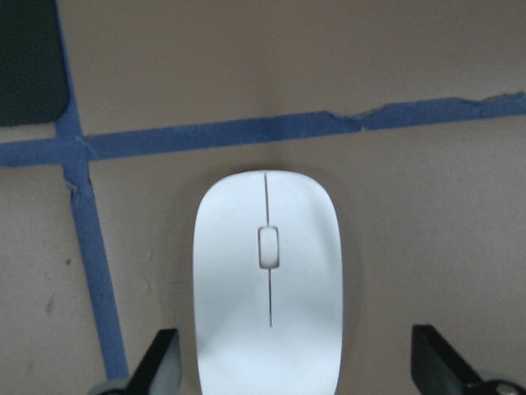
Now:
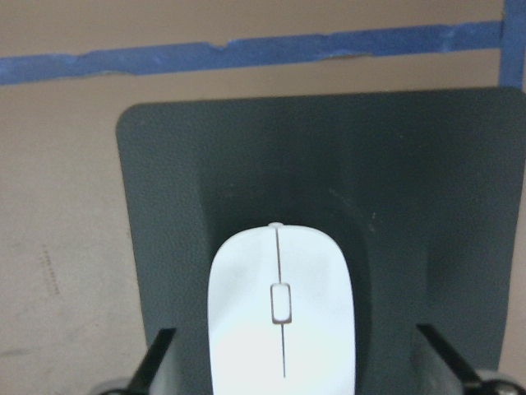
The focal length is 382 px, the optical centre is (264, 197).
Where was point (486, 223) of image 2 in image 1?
out of view
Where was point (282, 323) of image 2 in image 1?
moved
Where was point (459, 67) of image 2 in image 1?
out of view
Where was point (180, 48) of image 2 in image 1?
out of view
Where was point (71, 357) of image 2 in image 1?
out of view
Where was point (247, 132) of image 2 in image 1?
out of view
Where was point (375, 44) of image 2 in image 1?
out of view
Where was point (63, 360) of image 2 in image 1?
out of view
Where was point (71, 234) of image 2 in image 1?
out of view
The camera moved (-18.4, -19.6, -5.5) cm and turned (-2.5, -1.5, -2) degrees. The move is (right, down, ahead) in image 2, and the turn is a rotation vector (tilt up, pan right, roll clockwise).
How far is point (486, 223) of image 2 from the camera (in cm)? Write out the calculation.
In image 1: out of view, so can't triangulate
Depth ≈ 16.4 cm
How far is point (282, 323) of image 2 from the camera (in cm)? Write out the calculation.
In image 1: it moved, so can't triangulate
Depth ≈ 14.7 cm
